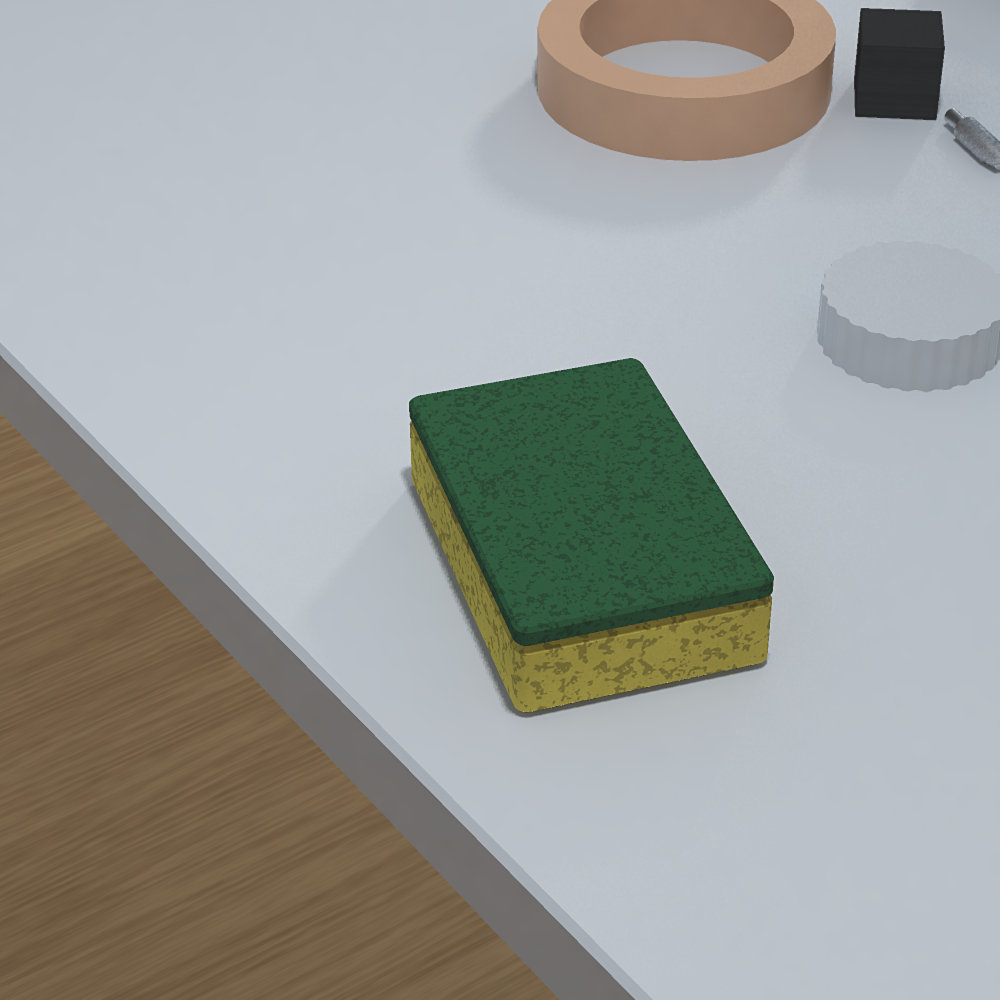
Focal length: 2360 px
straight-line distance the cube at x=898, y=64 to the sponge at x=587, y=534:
29.5 centimeters
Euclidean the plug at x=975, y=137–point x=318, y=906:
88.2 centimeters
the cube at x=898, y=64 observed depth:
81.8 centimeters
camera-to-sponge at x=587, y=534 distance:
59.9 centimeters
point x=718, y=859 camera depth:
54.9 centimeters
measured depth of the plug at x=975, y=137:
80.4 centimeters
